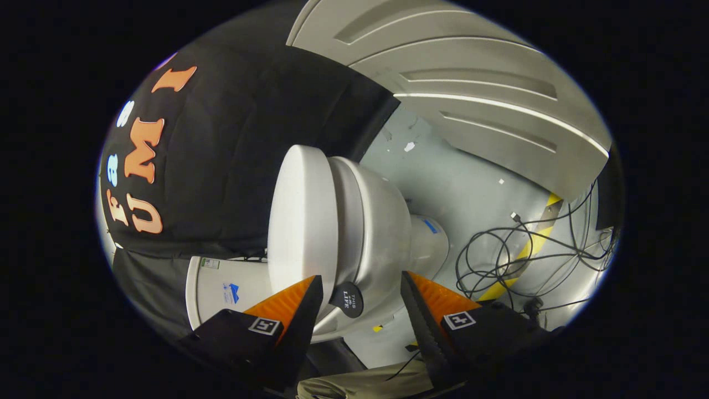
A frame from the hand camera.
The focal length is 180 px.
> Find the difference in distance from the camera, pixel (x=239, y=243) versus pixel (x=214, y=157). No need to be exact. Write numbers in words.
Sixteen inches
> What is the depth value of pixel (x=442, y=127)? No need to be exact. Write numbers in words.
Fourteen inches
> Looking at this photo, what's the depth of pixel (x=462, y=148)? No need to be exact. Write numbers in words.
Seventeen inches
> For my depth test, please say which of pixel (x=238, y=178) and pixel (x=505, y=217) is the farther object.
Pixel (x=238, y=178)
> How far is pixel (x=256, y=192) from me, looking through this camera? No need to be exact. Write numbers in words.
Thirty-six inches
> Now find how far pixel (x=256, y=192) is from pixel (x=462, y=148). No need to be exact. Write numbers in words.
Forty inches
